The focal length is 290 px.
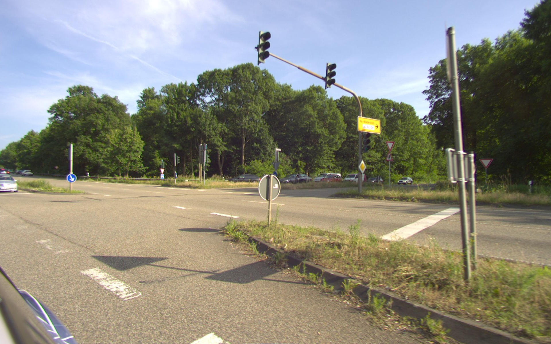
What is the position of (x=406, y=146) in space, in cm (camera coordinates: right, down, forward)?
(3704, -648, 7854)

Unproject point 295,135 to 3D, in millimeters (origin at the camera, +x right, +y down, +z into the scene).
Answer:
(5315, -7594, 62898)

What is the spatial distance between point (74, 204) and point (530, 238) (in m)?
16.4

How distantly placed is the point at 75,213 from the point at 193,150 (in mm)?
49506

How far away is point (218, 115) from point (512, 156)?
51.5 m

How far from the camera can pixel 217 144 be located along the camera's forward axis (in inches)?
2177

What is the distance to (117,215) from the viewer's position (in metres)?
10.0

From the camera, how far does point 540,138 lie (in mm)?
22336

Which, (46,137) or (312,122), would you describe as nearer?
(312,122)

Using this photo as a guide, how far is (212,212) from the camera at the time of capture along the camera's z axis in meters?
10.5

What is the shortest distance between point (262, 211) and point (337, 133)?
195ft

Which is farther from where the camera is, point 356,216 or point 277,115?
point 277,115

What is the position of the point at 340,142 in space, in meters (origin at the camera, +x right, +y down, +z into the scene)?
(14.75, -5.87, 61.17)

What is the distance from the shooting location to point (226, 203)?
44.3ft

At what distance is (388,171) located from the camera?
228ft

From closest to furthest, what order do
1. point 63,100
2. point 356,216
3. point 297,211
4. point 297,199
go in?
point 356,216 → point 297,211 → point 297,199 → point 63,100

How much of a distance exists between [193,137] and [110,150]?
16624 millimetres

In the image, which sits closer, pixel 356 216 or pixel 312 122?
pixel 356 216

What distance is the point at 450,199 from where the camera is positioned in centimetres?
1280

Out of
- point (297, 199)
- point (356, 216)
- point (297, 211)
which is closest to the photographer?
point (356, 216)

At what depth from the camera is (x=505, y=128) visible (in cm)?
2321

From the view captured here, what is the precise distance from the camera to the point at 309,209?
36.0 ft

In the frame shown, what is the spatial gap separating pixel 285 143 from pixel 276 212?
184ft
